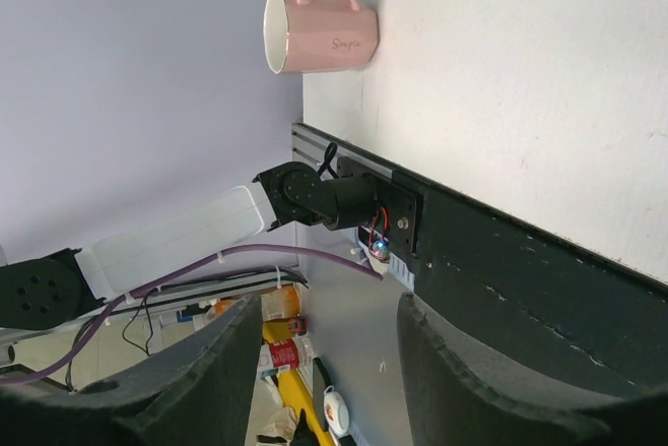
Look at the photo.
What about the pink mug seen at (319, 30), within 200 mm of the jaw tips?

no

